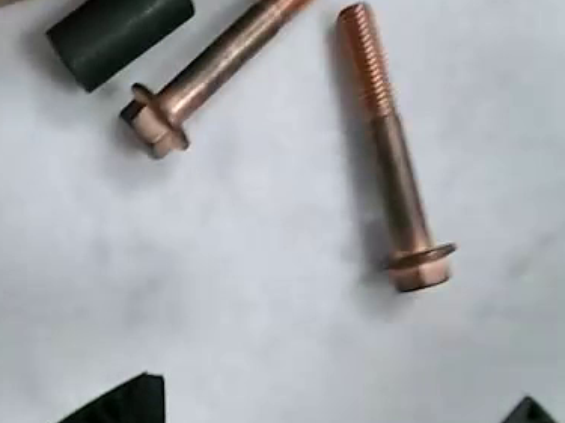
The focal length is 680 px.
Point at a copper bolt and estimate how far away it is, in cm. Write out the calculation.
Pixel: (418, 265)
Endpoints: (370, 8), (427, 287)
Apparent size = √((427 − 370)² + (287 − 8)²) = 285 px
Actual size ≈ 7.7 cm
Distance from the camera = focal length × actual size ÷ apparent size = 680 × 7.7 ÷ 285 = 18.4 cm
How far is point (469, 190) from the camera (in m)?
0.197
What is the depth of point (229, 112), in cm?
19.3
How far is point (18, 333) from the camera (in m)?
0.192
